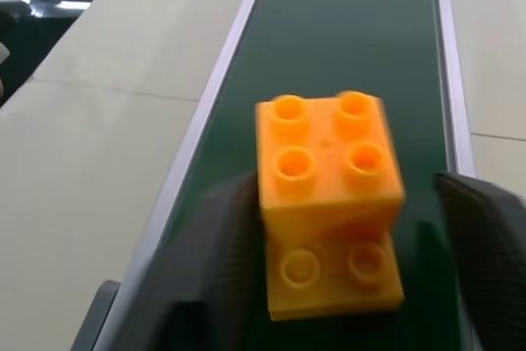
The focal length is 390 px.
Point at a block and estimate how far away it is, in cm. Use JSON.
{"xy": [328, 200], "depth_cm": 8.4}
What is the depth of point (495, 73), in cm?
24.8
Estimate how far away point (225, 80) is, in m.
0.134
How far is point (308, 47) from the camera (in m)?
0.146
